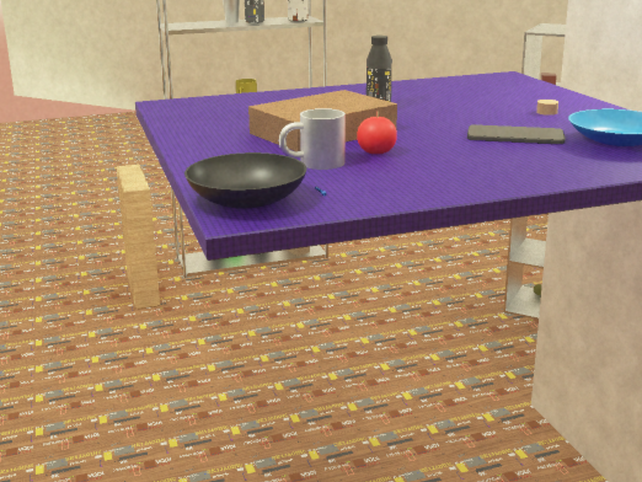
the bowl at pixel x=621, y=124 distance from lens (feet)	4.5
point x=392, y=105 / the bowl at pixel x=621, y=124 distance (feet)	1.3
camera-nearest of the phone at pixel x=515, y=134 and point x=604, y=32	phone at pixel x=515, y=134
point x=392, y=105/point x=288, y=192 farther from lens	point x=392, y=105
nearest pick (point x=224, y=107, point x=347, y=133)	point x=347, y=133
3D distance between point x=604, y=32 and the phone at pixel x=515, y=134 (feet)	1.9
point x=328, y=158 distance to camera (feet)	3.9
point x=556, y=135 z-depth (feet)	4.3
